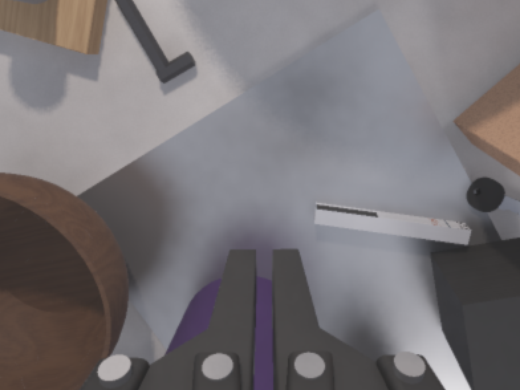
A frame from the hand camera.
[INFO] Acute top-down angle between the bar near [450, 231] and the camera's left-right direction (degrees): 6
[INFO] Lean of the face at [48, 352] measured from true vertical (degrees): 33
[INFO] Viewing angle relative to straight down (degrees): 20
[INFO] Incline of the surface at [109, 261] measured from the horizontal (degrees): 85
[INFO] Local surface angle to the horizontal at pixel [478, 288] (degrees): 90
